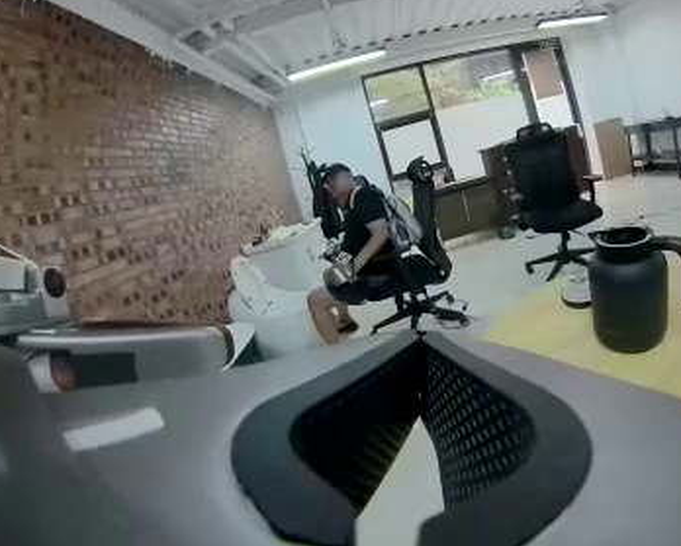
**Question:** distance from camera to point (541, 4)? In m, please.
**Answer:** 2.34 m

**Question:** Less than 0.6 m between the lens and the teapot seen at (629, 286)?
**Answer:** yes

**Question:** What's the depth of point (300, 155) in this frame? In m, please.
**Answer:** 3.97 m

**Question:** How far is point (521, 26) from point (541, 4)? In m, please.
**Answer:** 0.47 m

**Question:** From where this photo was taken, how far away is point (237, 47)? In m, please.
**Answer:** 2.39 m

**Question:** Depth to point (521, 26), please. In m, please.
**Answer:** 2.81 m

**Question:** Is point (241, 165) less than 5 m away from where the picture was taken?
**Answer:** yes

